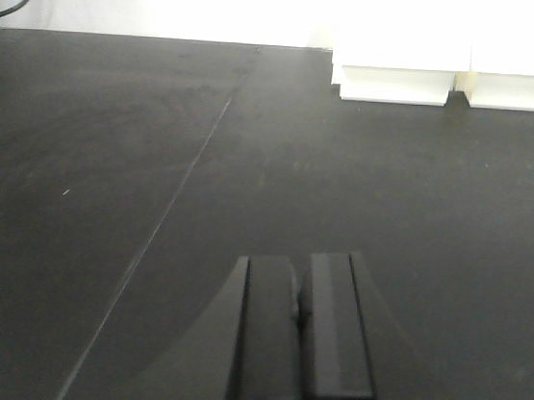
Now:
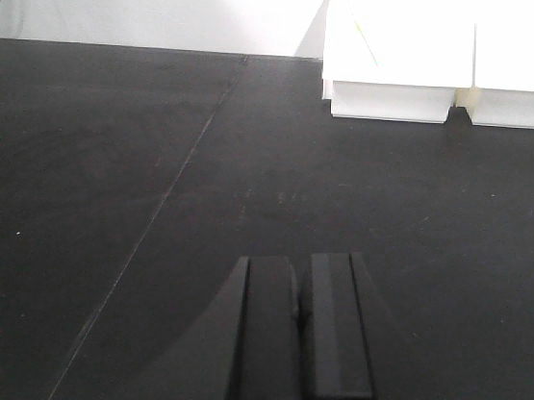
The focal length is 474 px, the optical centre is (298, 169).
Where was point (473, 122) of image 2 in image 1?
[471, 105]
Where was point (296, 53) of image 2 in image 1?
[307, 44]
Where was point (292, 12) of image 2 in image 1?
[303, 4]
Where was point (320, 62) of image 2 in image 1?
[330, 51]
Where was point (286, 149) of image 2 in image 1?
[299, 126]
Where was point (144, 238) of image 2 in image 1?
[177, 197]
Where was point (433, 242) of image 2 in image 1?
[431, 203]
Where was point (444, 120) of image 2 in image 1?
[443, 103]
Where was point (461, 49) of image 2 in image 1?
[460, 36]
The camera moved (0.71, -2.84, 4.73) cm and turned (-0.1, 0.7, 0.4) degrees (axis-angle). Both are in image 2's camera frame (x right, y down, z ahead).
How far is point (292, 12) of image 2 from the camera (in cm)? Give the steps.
In image 1: (303, 4)
Lens distortion: small
Without the rotation = (303, 4) rotated by (0.1, -0.7, -0.4) degrees = (296, 3)
Parallax in y = 3 - 12 = -9 px, too small to triangulate
Depth by eye ≈ 69.6 cm
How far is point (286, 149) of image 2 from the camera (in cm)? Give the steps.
In image 1: (299, 126)
Lens distortion: small
Without the rotation = (299, 126) rotated by (0.1, -0.7, -0.4) degrees = (293, 125)
Parallax in y = 125 - 149 = -24 px
Pixels from centre = 125 - 169 = -44 px
Depth = (focal length × move down - pixels from centre × move ahead) / parallax = (474 × (-2.84) - (-44) × 4.73) / (-24) = (-1346.16 - (-208.12)) / (-24) = -1138.04 / (-24) = 47.4 cm
